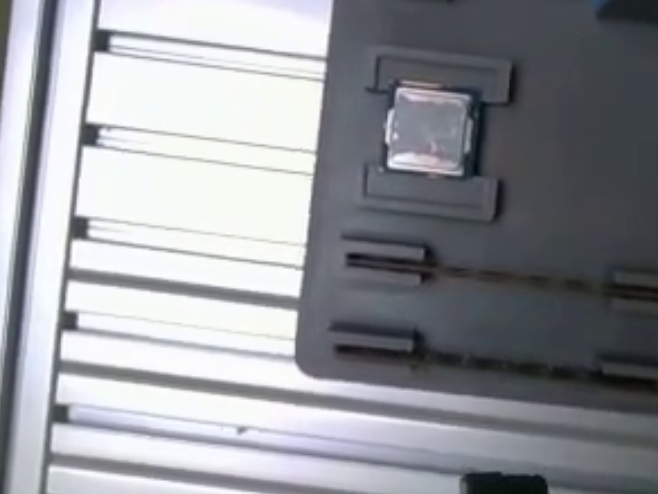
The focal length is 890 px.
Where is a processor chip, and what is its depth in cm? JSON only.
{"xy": [431, 120], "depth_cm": 35.2}
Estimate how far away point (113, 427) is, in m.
0.378
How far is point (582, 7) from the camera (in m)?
0.360
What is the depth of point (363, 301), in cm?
36.3
